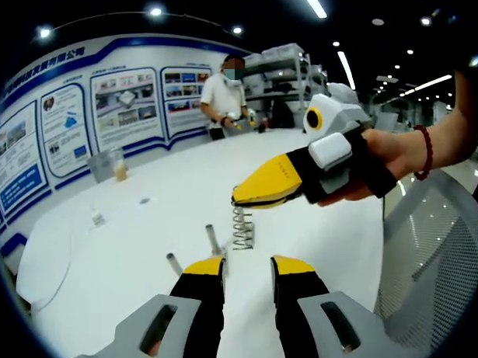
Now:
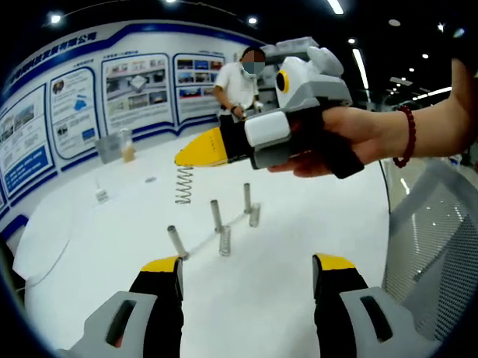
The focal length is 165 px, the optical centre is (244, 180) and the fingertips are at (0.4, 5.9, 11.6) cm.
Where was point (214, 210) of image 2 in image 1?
[210, 235]
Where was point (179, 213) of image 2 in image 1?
[176, 236]
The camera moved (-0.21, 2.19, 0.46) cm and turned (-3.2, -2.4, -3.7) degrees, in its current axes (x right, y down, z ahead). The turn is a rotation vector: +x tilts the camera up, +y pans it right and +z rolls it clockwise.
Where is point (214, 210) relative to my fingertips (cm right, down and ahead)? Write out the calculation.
Match in image 1: (210, 235)
Lens distortion: too large to triangulate
Depth: about 23.9 cm
Right of the camera: about -4.4 cm
Down from the camera: about 4.5 cm
From the fingertips = (right, down, depth) - fingertips = (-4.4, 4.5, 23.9) - (0.4, 5.9, 11.6) = (-4.8, -1.4, 12.3) cm
Between the fingers? no
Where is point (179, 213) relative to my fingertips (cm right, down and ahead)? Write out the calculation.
Match in image 1: (176, 236)
Lens distortion: small
Without the rotation = (176, 236) rotated by (3.2, 2.4, 3.7) degrees = (182, 221)
Disparity in y = 221 - 213 = 8 px, too small to triangulate
Depth: about 30.8 cm
Right of the camera: about -13.1 cm
Down from the camera: about 6.6 cm
From the fingertips = (right, down, depth) - fingertips = (-13.1, 6.6, 30.8) - (0.4, 5.9, 11.6) = (-13.5, 0.7, 19.2) cm
Between the fingers? no
